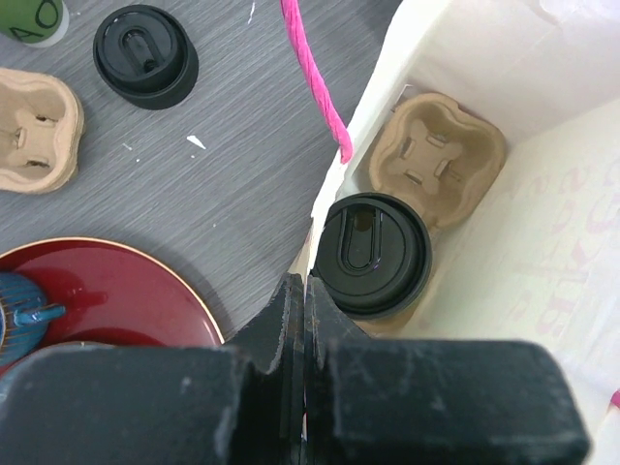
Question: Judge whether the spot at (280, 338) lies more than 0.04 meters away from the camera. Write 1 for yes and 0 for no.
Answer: 1

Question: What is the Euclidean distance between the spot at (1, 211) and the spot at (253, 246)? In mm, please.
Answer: 257 millimeters

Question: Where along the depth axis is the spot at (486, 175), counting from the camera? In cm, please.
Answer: 33.4 centimeters

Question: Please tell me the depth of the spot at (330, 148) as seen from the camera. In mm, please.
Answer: 387 millimeters

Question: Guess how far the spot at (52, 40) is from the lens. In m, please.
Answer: 0.376 meters

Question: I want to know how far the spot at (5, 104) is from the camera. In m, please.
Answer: 0.344 meters

